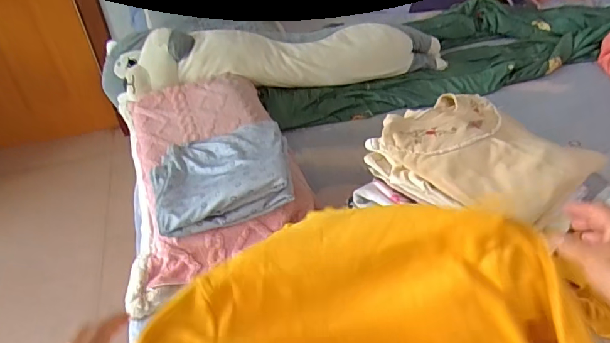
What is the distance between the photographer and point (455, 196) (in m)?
0.691

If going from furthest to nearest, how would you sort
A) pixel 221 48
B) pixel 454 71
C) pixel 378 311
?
pixel 454 71
pixel 221 48
pixel 378 311

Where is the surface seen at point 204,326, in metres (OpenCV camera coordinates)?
(-0.115, 0.176, 0.508)

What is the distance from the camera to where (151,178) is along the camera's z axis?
908mm

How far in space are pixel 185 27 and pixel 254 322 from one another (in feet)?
4.112

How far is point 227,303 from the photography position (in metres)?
0.513

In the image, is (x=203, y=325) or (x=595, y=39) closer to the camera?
(x=203, y=325)

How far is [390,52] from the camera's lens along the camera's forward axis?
4.245 ft

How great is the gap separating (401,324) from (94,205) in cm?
181.4

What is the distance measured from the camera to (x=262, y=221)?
2.664 feet

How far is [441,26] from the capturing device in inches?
61.43

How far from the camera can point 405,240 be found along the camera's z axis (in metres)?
0.509

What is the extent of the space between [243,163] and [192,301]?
35.2 cm

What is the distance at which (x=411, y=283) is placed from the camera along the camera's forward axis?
500 millimetres

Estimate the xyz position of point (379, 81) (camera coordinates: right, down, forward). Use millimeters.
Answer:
(219, -261, 1303)

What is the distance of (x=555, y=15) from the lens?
1609mm

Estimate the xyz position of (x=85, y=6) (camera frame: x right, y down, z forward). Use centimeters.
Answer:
(-101.8, -76.5, 206.8)

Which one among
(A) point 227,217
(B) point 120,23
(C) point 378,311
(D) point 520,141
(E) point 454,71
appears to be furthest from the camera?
(B) point 120,23

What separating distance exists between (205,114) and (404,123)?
50.4 centimetres

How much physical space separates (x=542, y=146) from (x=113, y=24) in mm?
2032

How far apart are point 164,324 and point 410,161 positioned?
17.26 inches

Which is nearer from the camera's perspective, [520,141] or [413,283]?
[413,283]

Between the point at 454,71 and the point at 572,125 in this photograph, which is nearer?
the point at 572,125
